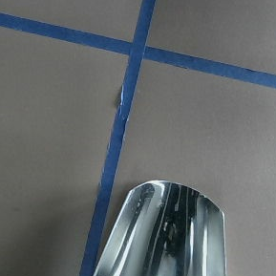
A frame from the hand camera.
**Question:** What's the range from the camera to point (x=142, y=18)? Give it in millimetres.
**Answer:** I'd say 343mm.

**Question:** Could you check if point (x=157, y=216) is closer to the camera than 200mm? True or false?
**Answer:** False

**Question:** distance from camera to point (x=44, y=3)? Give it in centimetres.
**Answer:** Roughly 34.0cm.

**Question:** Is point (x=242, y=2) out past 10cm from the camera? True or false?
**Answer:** True

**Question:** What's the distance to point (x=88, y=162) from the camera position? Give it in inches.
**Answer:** Looks like 13.2in.

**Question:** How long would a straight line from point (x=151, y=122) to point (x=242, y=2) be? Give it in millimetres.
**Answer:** Somewhere around 118mm.

